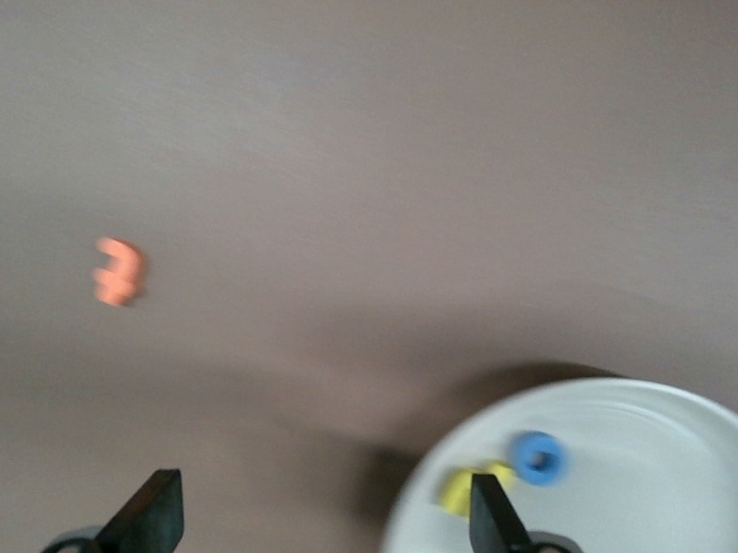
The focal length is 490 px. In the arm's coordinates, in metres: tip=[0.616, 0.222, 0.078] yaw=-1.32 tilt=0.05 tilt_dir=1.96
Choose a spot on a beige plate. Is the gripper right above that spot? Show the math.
Beige plate: at (663, 532)
Where the gripper would land: (347, 404)
Error right in the picture ≈ 0.158 m
Error up in the picture ≈ -0.065 m
Picture right, in the arm's axes = (cos(yaw), sin(yaw)) = (cos(-1.32), sin(-1.32)) = (0.248, -0.969)
Picture up, in the arm's axes = (-sin(yaw), cos(yaw)) = (0.969, 0.248)
Move = error right × picture right + error up × picture up = 0.158 × (0.248, -0.969) + (-0.065) × (0.969, 0.248) = (-0.024, -0.169) m
Goal = tip + move = (0.616, 0.222) + (-0.024, -0.169) = (0.592, 0.053) m
Length of the move = √((-0.024)² + (-0.169)²) = 0.171 m
Lined up (within 0.02 m)? 0.171 ≥ 0.02, so no
